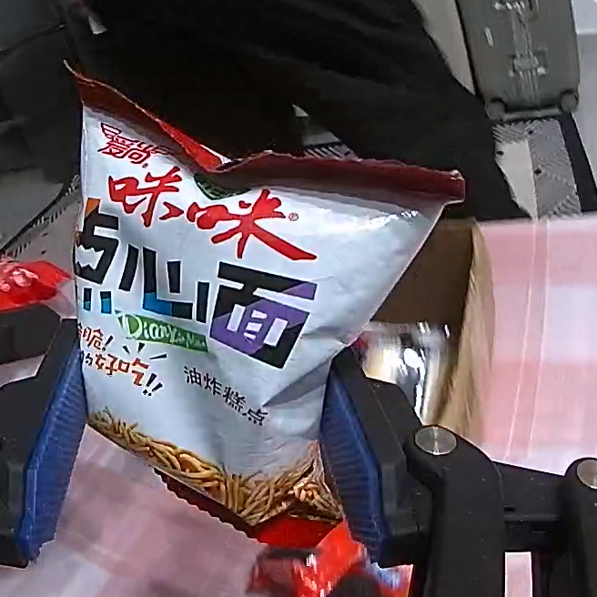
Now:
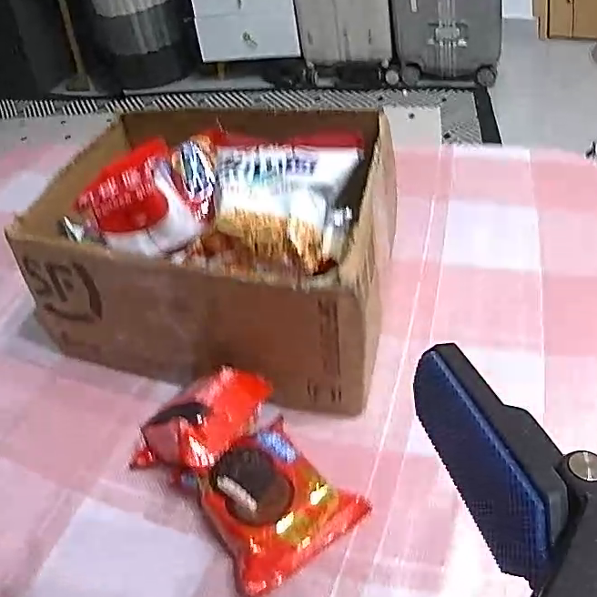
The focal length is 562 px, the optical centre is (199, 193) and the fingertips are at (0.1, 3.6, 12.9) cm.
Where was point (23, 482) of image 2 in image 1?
out of view
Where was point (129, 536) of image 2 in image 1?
out of view
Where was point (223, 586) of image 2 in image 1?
out of view
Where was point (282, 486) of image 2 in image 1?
out of view
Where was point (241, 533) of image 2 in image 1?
out of view
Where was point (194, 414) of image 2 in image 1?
[303, 550]
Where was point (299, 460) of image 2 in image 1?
[404, 585]
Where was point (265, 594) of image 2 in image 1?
out of view
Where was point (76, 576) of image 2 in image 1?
out of view
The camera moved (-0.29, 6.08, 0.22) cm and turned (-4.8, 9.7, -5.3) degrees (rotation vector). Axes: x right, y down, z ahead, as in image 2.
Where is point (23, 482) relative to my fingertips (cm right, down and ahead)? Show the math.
Match in image 1: out of view, so can't triangulate
Estimated depth ≈ 31.8 cm
Right of the camera ≈ -11.5 cm
Down from the camera ≈ 18.8 cm
From the fingertips = (right, down, depth) - fingertips = (-11.5, 18.8, 31.8) - (0.1, 3.6, 12.9) = (-11.6, 15.2, 18.9) cm
Between the fingers? no
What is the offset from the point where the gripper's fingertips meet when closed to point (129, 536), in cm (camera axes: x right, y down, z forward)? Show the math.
Match in image 1: out of view, so can't triangulate
Estimated depth ≈ 27.3 cm
Right of the camera ≈ -3.9 cm
Down from the camera ≈ 19.4 cm
From the fingertips = (right, down, depth) - fingertips = (-3.9, 19.4, 27.3) - (0.1, 3.6, 12.9) = (-4.0, 15.8, 14.4) cm
Between the fingers? no
